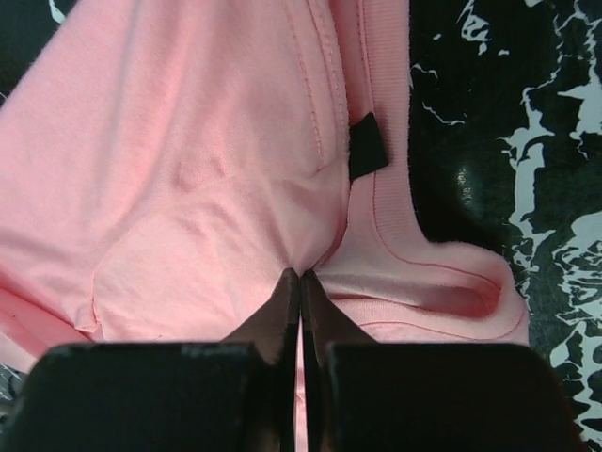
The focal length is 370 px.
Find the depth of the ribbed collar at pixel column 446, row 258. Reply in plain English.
Depth: 0.131 meters.
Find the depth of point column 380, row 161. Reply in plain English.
Depth: 0.118 meters.
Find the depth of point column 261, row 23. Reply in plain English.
Depth: 0.104 meters.
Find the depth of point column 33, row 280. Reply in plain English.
Depth: 0.230 meters.
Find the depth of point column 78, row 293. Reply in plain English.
Depth: 0.223 meters.
